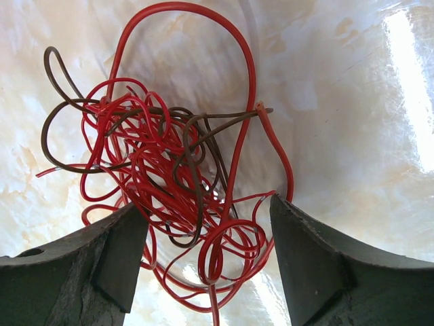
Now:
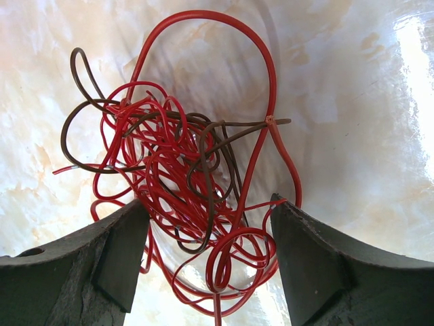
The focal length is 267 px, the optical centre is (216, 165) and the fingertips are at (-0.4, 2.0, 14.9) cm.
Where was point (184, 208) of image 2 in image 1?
[172, 203]
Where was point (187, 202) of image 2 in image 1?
[175, 196]
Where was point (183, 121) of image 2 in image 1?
[166, 116]
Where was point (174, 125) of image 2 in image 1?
[157, 121]
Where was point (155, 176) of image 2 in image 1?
[143, 173]
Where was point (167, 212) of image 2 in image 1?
[156, 208]
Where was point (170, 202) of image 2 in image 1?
[158, 197]
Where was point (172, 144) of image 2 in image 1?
[156, 139]
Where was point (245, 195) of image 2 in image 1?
[231, 186]
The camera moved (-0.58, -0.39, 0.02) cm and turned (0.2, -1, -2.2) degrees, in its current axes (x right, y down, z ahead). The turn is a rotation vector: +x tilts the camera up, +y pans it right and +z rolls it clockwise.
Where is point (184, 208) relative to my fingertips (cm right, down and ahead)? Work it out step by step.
Same point in image 1: (172, 203)
Lens distortion: small
Without the rotation = (172, 203) rotated by (-0.2, 1, 2.2) degrees = (175, 202)
Parallax in x = 175 − 184 = -9 px, too small to triangulate
Estimated depth ≈ 14.7 cm
Right of the camera = (x − centre x) × depth ÷ focal length = (184 − 216) × 14.7 ÷ 267 = -1.8 cm
Down from the camera = (y − centre y) × depth ÷ focal length = (208 − 165) × 14.7 ÷ 267 = 2.4 cm
Offset = (right, down, depth) − fingertips = (-1.8, 2.4, 14.7) − (-0.4, 2.0, 14.9) = (-1.4, 0.4, -0.2) cm
Between the fingers? yes
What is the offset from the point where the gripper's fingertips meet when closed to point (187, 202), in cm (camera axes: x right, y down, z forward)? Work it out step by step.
Same point in image 1: (175, 196)
Lens distortion: small
Without the rotation = (175, 196) rotated by (-0.2, 1, 2.2) degrees = (179, 195)
Parallax in x = 179 − 187 = -8 px, too small to triangulate
Estimated depth ≈ 14.8 cm
Right of the camera = (x − centre x) × depth ÷ focal length = (187 − 216) × 14.8 ÷ 267 = -1.6 cm
Down from the camera = (y − centre y) × depth ÷ focal length = (202 − 165) × 14.8 ÷ 267 = 2.1 cm
Offset = (right, down, depth) − fingertips = (-1.6, 2.1, 14.8) − (-0.4, 2.0, 14.9) = (-1.2, 0.1, -0.1) cm
Between the fingers? yes
